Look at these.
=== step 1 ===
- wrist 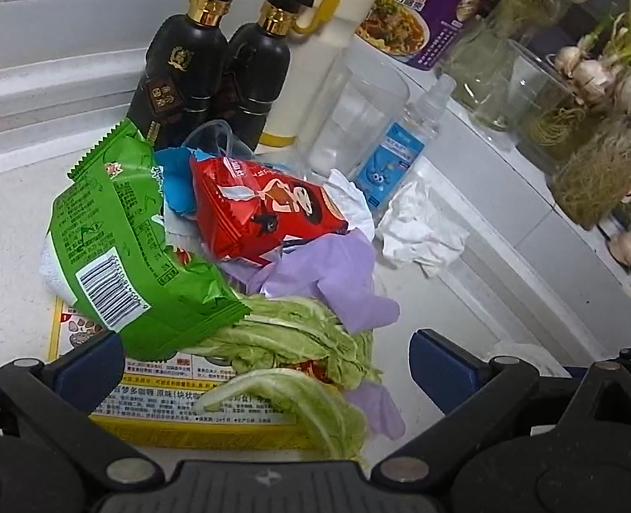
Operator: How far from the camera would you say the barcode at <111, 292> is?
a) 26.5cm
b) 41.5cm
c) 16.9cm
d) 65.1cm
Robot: c)
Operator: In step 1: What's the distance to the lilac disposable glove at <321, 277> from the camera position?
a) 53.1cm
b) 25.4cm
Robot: b)
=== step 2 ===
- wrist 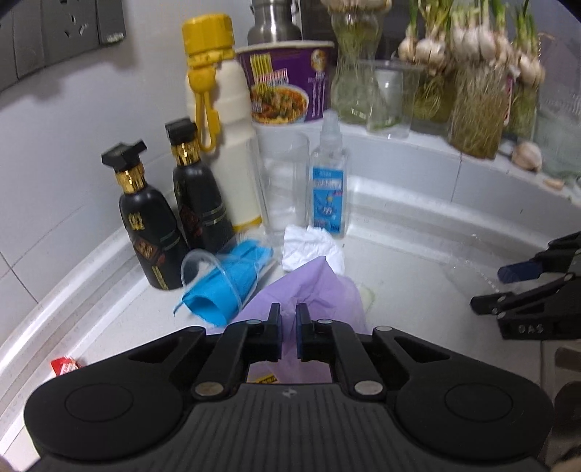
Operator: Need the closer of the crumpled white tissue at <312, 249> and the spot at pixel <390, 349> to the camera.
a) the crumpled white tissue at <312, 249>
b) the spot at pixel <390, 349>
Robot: b)
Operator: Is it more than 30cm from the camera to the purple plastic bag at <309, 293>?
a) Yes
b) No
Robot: b)
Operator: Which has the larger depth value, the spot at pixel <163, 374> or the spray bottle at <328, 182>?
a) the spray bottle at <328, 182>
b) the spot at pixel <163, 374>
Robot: a)
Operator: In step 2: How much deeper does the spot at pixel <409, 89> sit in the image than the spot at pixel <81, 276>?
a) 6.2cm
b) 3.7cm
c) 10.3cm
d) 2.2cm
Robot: b)
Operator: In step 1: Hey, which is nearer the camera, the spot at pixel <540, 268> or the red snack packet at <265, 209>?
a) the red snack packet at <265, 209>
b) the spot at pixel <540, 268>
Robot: a)
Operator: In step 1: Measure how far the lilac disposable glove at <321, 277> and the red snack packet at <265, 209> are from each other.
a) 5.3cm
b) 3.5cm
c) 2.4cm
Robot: a)
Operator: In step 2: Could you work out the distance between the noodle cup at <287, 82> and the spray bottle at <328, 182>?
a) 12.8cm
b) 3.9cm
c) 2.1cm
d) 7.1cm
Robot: a)
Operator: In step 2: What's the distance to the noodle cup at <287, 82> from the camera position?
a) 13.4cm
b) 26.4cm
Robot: b)
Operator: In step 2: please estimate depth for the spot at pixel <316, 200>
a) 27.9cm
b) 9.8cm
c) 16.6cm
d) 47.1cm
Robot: a)
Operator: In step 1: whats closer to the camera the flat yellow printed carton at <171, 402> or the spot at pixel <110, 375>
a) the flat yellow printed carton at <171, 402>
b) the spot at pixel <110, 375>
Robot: b)
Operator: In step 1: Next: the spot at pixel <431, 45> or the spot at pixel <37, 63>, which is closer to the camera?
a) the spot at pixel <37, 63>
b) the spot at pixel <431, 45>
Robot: a)
